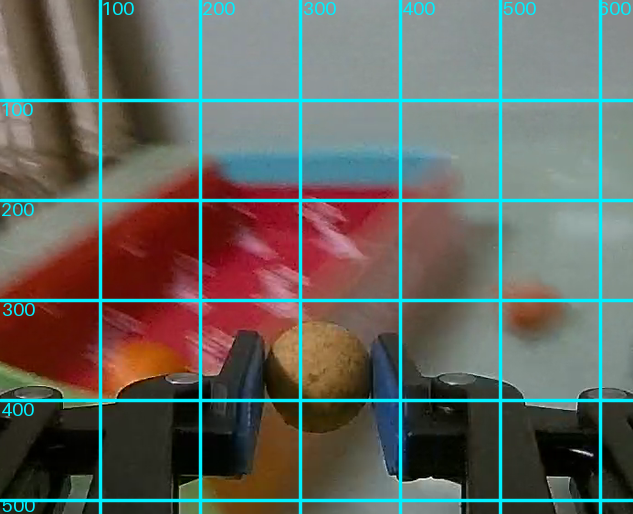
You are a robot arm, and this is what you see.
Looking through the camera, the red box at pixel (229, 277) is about 410 millimeters away.
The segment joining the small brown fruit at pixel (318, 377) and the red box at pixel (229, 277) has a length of 297 millimeters.
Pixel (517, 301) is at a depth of 293 millimeters.
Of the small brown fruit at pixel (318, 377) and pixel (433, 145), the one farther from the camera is pixel (433, 145).
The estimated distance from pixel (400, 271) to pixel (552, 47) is 330 millimeters.
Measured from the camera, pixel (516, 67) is 559 millimeters away.
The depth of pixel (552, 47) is 535 millimeters.
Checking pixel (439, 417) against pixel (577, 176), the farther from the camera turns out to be pixel (577, 176).
